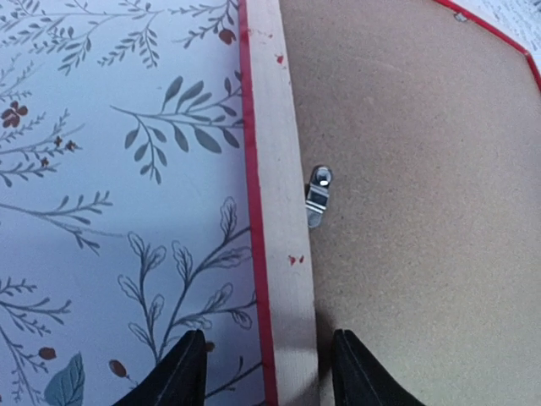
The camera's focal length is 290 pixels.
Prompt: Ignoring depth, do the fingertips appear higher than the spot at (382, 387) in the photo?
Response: Yes.

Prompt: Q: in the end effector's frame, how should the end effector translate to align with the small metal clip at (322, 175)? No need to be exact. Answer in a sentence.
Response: I'd say 0.02m to the right and 0.04m up.

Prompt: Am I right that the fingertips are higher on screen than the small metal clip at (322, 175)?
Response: No.

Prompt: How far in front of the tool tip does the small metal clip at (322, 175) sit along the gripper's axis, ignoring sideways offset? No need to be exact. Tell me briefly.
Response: Approx. 0.05m.

